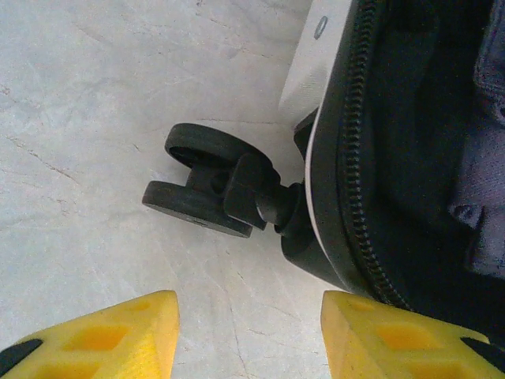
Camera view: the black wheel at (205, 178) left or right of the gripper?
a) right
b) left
b
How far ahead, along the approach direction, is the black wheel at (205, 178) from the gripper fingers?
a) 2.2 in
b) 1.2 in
a
